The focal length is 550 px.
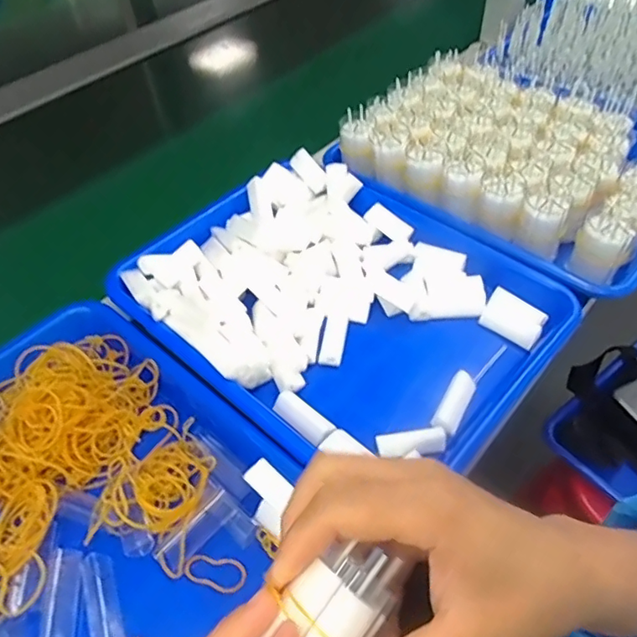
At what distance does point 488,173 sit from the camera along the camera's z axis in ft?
1.603

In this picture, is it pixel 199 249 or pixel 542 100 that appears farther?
pixel 542 100

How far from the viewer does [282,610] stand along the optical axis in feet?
0.688

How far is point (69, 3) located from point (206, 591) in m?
1.360

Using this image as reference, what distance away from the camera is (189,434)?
0.399 m

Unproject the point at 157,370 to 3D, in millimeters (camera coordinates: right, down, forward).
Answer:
(-125, 40, 423)

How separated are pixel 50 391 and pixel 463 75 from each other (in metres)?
0.524

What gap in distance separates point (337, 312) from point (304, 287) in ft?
0.120

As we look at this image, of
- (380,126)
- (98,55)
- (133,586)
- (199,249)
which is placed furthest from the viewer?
(98,55)

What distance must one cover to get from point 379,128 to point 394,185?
0.059m

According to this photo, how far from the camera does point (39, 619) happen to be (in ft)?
1.059

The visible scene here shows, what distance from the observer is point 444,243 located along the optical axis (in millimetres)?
491

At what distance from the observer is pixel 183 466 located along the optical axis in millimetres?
369

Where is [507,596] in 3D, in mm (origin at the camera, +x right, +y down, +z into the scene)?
(72, 105, 207)

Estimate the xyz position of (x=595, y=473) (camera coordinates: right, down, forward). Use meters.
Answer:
(0.317, 0.178, 0.626)

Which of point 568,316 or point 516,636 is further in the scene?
point 568,316

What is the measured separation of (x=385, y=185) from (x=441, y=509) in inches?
15.58

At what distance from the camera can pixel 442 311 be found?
460mm

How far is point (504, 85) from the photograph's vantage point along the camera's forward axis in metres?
0.587

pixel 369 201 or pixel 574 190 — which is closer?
pixel 574 190

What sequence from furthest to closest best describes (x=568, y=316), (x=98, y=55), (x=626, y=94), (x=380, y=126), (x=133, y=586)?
(x=98, y=55) → (x=626, y=94) → (x=380, y=126) → (x=568, y=316) → (x=133, y=586)

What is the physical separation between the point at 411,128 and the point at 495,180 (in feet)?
0.368

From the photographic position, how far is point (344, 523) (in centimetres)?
21.1
